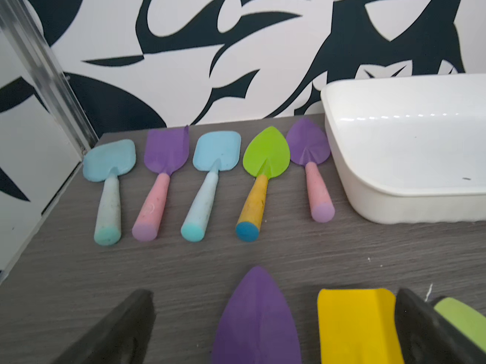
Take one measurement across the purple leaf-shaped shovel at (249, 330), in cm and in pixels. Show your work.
True size ≈ 6.6 cm
Endpoints: (217, 330), (296, 330)
Apparent size = 296 - 217 = 79 px
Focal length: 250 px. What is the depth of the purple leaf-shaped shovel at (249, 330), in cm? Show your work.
Depth = focal length · true size / apparent size = 250 · 6.6 / 79 = 20.9 cm
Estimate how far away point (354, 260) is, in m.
0.260
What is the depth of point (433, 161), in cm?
35.9
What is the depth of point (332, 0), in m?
0.419
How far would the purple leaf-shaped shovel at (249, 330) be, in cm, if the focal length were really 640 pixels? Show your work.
Depth = focal length · true size / apparent size = 640 · 6.6 / 79 = 53.5 cm
